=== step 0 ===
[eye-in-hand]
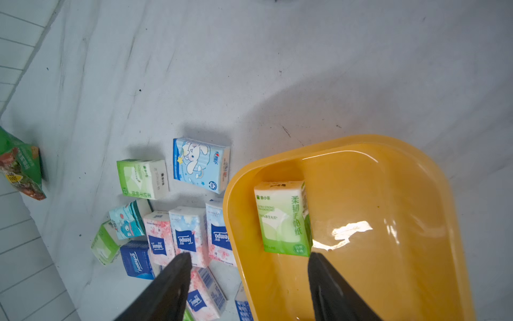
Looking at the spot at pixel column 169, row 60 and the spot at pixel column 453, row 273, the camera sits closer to the spot at pixel column 453, row 273.
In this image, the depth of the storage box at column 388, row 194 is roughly 17.2 cm.
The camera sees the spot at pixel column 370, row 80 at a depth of 16.3 cm.
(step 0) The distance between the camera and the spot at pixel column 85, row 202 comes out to 37.2 cm.
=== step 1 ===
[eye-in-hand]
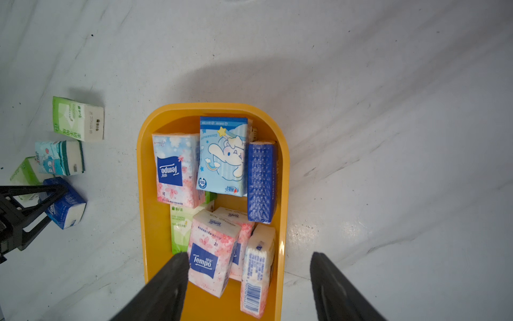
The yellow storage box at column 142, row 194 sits 20.2 cm from the camera.
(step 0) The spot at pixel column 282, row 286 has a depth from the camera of 23.0 cm.
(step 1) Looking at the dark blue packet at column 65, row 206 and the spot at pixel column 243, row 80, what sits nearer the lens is the spot at pixel column 243, row 80.
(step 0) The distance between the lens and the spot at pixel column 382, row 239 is 18.2 cm.
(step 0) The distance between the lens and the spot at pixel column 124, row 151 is 29.9 cm.
